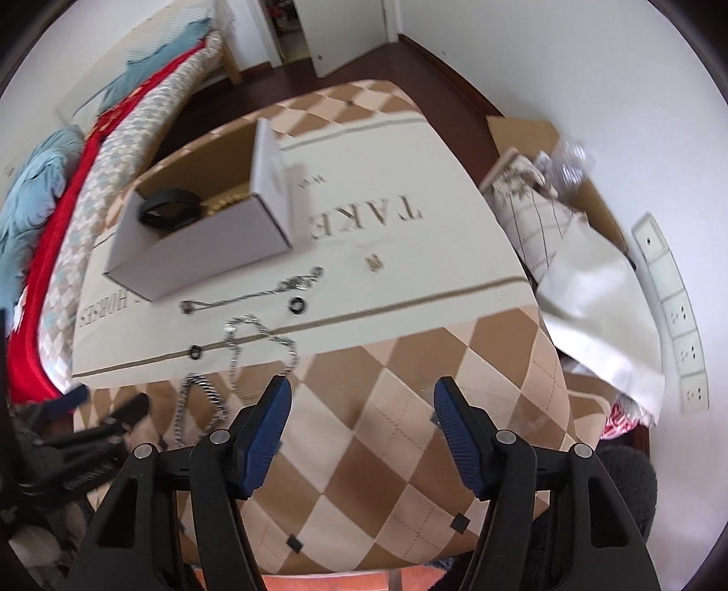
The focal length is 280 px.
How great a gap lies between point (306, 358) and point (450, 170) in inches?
8.63

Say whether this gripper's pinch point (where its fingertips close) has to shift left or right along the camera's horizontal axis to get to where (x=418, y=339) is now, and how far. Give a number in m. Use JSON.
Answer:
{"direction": "right", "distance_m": 0.038}

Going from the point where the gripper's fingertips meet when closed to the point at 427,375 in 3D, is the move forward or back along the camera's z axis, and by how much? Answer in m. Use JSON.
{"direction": "forward", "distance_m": 0.055}

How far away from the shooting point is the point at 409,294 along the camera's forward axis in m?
0.206

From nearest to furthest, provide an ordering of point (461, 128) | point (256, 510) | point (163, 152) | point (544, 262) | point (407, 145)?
point (256, 510) < point (407, 145) < point (544, 262) < point (461, 128) < point (163, 152)

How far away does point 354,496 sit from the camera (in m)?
0.162

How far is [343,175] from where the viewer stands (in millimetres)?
257

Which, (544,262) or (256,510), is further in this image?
(544,262)

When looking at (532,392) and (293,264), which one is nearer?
(532,392)

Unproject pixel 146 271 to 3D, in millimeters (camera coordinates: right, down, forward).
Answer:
(-194, -34, 196)

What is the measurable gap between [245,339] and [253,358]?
0.058 ft

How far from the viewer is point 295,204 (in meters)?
0.252

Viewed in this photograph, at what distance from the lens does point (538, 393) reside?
167mm

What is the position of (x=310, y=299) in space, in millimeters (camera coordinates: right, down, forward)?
(-40, -7, 215)

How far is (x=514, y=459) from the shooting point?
0.202 feet

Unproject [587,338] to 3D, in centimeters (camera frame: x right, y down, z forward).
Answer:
(41.8, 5.4, 39.5)

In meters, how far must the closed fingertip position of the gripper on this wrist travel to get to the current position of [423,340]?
0.078

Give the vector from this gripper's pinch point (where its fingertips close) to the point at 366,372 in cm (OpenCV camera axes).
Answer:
(0.2, 0.7, 6.2)

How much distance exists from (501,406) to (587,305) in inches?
16.70

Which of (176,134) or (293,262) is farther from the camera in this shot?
(176,134)

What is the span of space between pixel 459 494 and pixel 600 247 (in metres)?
0.601

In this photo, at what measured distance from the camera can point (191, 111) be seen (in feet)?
4.485

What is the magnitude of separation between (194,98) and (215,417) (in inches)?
94.11

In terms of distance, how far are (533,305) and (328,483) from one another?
20.1 centimetres

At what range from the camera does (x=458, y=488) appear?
6.08 inches

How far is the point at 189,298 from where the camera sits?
0.234 metres

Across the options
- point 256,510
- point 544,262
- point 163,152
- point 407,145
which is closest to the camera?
point 256,510
